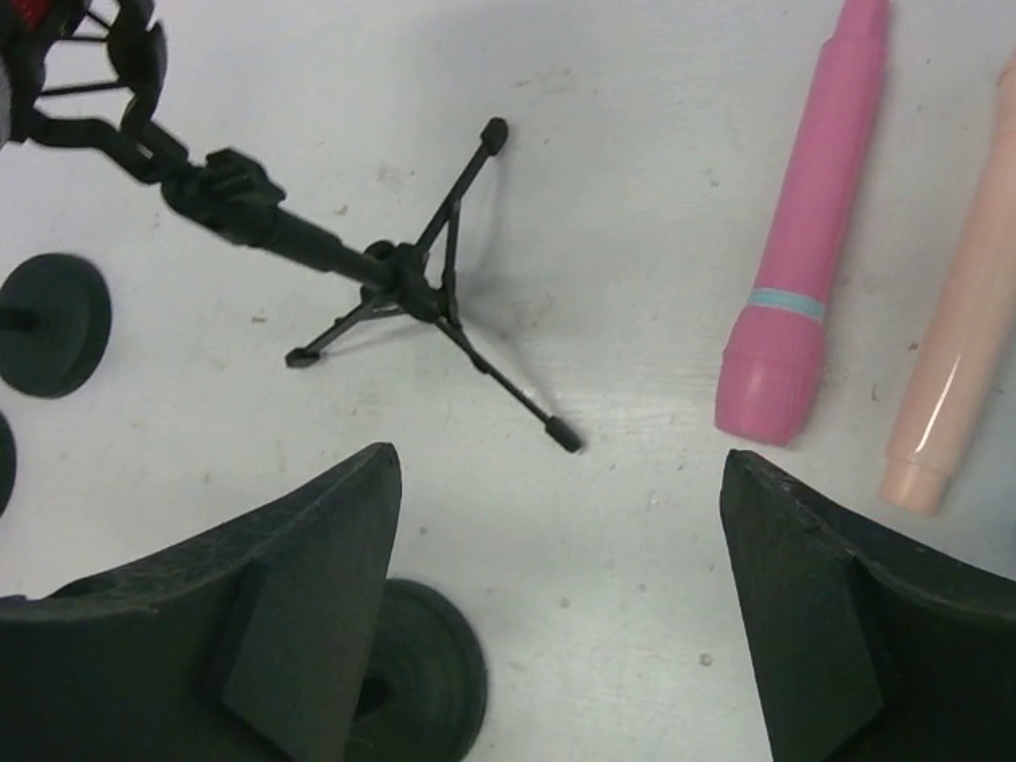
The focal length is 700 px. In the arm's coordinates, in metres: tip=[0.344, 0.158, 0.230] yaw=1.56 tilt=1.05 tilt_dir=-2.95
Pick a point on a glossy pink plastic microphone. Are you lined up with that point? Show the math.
Glossy pink plastic microphone: pixel (775, 351)
Where the gripper would land, going straight down: (710, 468)
Gap right in the image ≈ 0.037 m
Gap up in the image ≈ 0.052 m
Image right, in the arm's axes = (cos(yaw), sin(yaw)) = (cos(1.56), sin(1.56)) = (0.011, 1.000)
Image up, in the arm's axes = (-sin(yaw), cos(yaw)) = (-1.000, 0.011)
Move = gap right · image right + gap up · image up = 0.037 · (0.011, 1.000) + 0.052 · (-1.000, 0.011) = (-0.052, 0.038) m
Target = tip + move = (0.344, 0.158) + (-0.052, 0.038) = (0.292, 0.196) m
Length of the move = √((-0.052)² + 0.038²) = 0.064 m
Lined up (within 0.02 m)? 0.064 ≥ 0.02, so no
